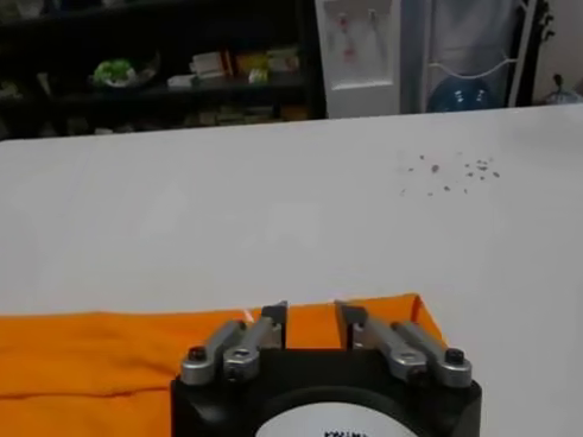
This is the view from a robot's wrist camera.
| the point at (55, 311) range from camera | 0.410 m. |
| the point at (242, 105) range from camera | 2.070 m. |
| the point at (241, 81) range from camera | 1.789 m. |
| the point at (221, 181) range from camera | 0.552 m. |
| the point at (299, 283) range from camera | 0.384 m. |
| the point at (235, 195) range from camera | 0.517 m. |
